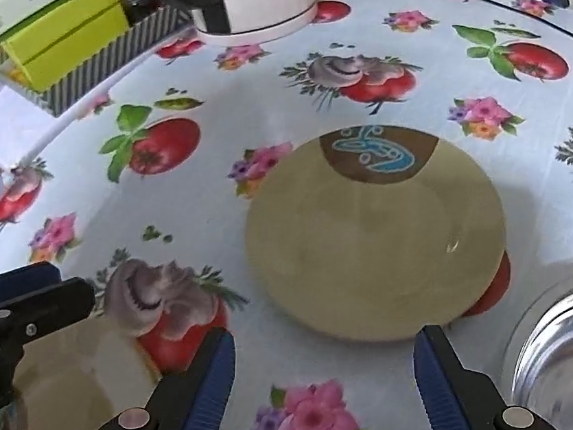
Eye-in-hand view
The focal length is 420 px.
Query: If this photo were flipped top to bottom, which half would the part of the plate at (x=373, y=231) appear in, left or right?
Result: right
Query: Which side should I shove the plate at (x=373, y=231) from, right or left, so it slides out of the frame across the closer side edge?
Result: left
